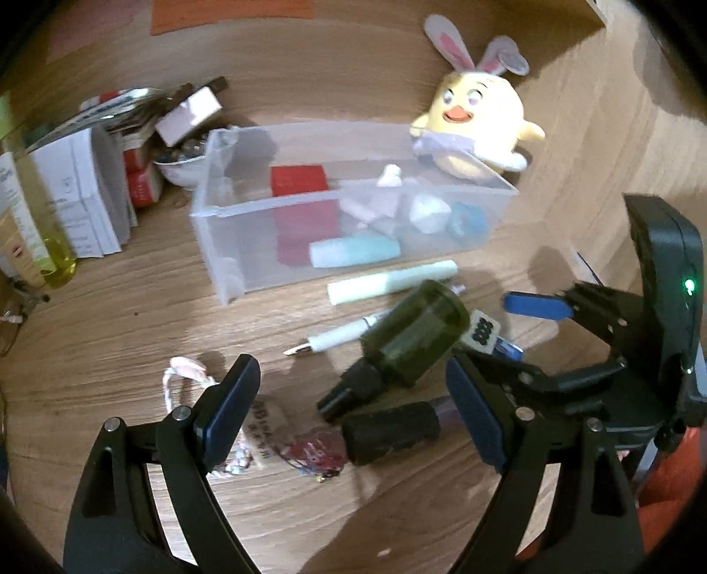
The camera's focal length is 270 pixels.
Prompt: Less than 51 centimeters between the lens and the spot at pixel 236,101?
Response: Yep

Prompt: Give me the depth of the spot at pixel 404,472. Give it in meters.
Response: 0.119

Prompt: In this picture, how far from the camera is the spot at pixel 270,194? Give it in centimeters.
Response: 27.5

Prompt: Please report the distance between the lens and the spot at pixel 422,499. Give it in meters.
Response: 0.108

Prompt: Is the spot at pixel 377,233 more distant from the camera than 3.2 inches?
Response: Yep

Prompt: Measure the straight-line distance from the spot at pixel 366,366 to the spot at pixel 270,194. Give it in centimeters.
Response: 22.1

